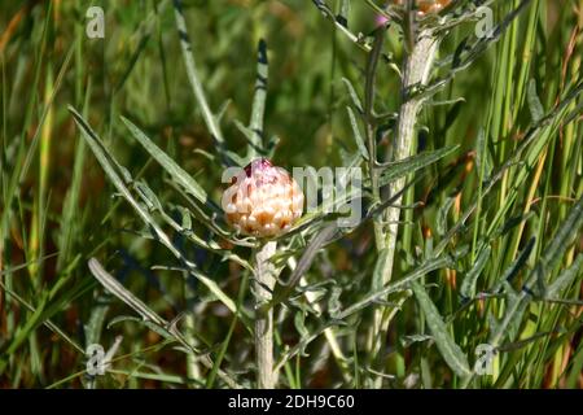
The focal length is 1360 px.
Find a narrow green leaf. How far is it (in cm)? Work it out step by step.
Location: (358, 134)
Opposite edges: (347, 106), (365, 158)
Apparent size = √((365 - 347)² + (158 - 106)²) = 55 px
True size ≈ 2.1 cm
Distance from the camera = focal length × true size / apparent size = 1360 × 2.1 / 55 = 51.9 cm
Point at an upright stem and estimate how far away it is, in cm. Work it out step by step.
Location: (400, 152)
Opposite edges: (375, 354), (424, 30)
Apparent size = √((424 - 375)² + (354 - 30)²) = 328 px
True size ≈ 12.5 cm
Distance from the camera = focal length × true size / apparent size = 1360 × 12.5 / 328 = 51.8 cm
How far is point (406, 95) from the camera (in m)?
0.519
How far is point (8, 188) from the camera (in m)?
0.578
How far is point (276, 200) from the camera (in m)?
0.500
